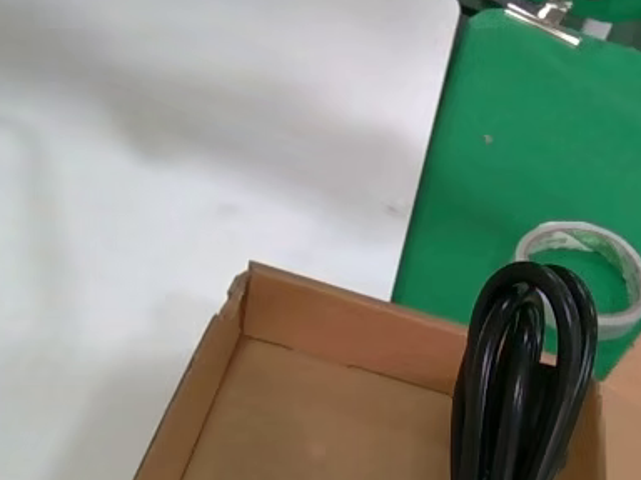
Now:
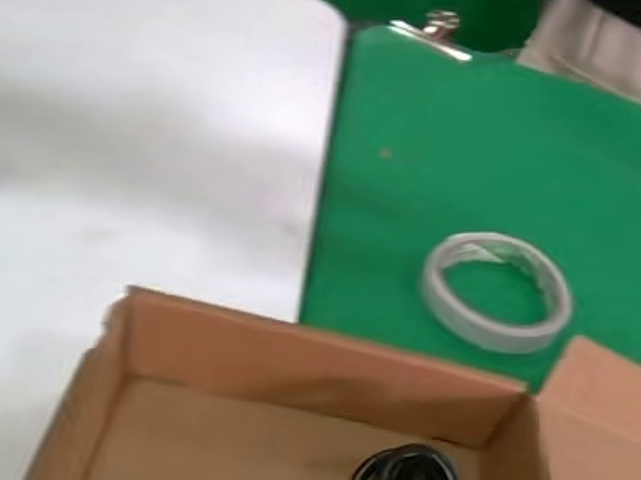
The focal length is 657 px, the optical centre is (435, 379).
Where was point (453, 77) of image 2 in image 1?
[562, 62]
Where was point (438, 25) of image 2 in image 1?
[551, 8]
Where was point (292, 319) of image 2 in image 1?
[389, 296]
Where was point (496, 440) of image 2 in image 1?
hidden
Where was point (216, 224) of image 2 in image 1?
[326, 202]
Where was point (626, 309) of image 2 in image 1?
out of view
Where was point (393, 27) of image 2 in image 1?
[507, 10]
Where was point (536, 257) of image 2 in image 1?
[623, 248]
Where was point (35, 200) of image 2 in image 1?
[176, 176]
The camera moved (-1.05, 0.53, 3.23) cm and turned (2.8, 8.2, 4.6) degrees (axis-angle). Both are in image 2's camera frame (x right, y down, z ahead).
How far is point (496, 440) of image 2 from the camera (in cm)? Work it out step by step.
Match in image 1: hidden, so can't triangulate
Depth by eye: about 32.3 cm
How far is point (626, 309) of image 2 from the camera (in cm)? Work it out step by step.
Match in image 1: out of view, so can't triangulate
Depth by eye: about 45.4 cm
